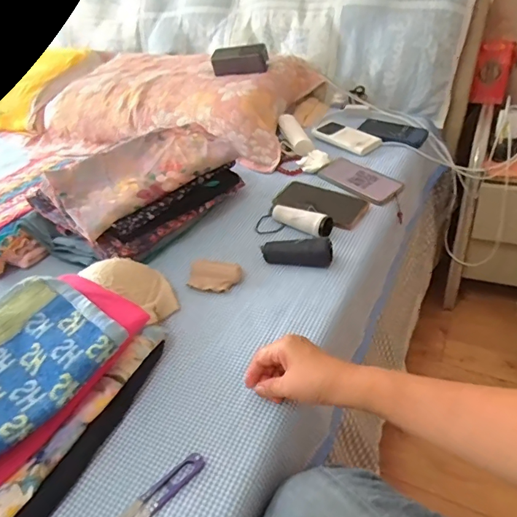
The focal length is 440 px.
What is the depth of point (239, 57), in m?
1.007
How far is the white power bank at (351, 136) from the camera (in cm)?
96.4
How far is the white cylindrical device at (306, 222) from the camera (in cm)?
75.2
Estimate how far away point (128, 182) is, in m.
0.724
